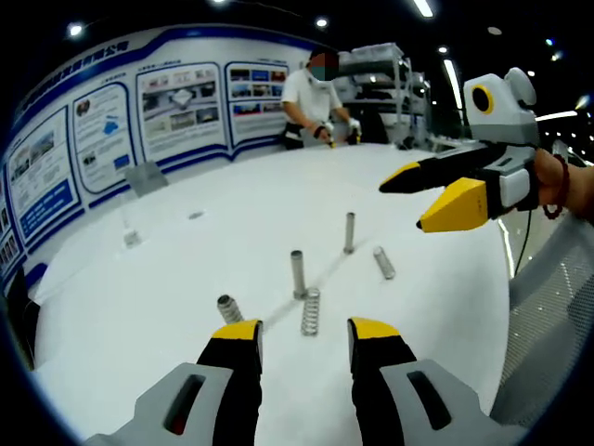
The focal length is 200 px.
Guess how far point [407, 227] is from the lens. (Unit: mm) 316 millimeters
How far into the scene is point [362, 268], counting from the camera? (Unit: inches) 9.5 inches
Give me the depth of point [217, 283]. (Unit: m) 0.232 meters
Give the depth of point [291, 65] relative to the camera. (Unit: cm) 211.4 centimeters
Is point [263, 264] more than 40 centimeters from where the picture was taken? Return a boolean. false
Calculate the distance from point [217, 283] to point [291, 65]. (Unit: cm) 304.6 centimeters
